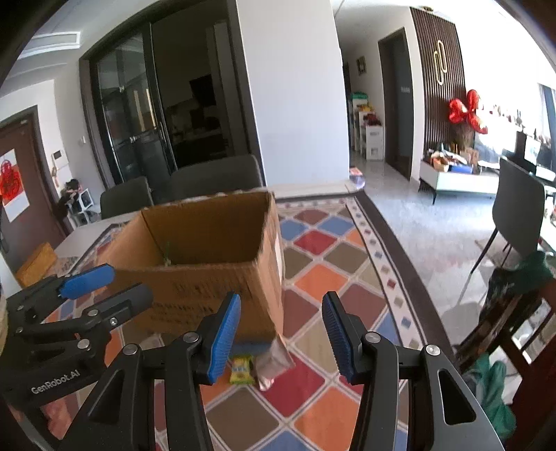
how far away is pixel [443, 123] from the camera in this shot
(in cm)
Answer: About 161.1 centimeters.
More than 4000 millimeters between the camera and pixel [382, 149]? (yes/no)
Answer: no
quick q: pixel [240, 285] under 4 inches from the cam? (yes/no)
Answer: no
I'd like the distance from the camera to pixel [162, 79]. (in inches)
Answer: Pixel [162, 79] sits about 94.8 inches away.
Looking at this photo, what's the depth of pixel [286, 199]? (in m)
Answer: Somewhere near 0.603 meters.
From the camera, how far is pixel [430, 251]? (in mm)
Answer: I'd say 1337 millimeters.
